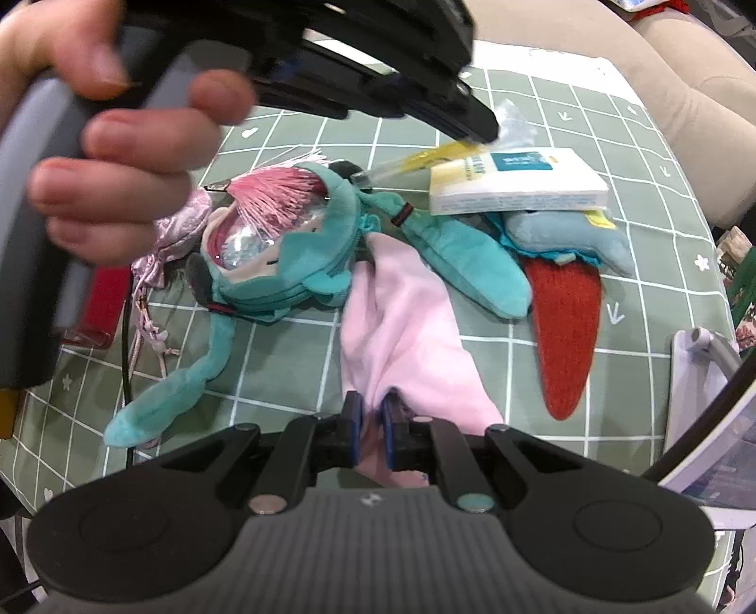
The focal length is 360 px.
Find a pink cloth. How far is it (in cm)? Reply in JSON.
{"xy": [400, 333], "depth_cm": 15.3}
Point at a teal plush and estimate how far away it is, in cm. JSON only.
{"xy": [463, 254], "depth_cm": 17.6}
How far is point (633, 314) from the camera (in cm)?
16.9
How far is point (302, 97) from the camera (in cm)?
12.2
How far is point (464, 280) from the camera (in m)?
0.175
